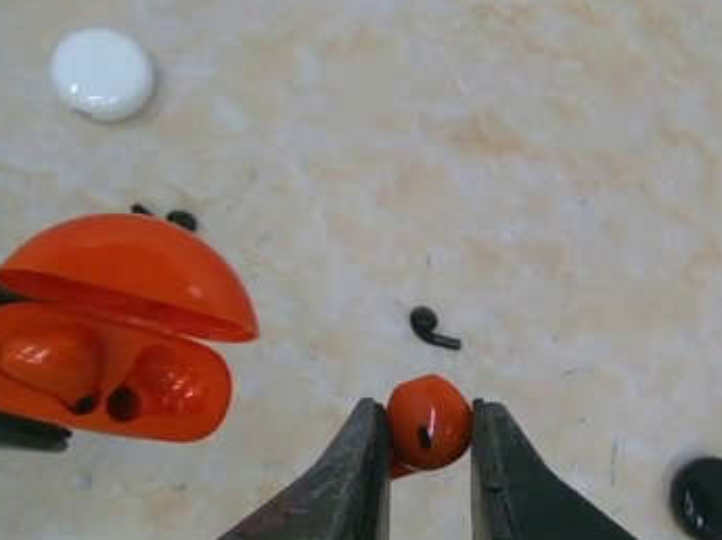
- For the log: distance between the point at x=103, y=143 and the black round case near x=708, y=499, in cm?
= 37.5
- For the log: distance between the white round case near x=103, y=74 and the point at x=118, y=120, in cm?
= 2.5
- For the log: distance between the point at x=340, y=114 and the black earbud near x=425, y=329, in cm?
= 13.6
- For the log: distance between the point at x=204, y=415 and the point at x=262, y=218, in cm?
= 28.9
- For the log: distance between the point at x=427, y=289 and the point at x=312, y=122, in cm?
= 11.5
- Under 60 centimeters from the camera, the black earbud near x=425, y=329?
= Yes.
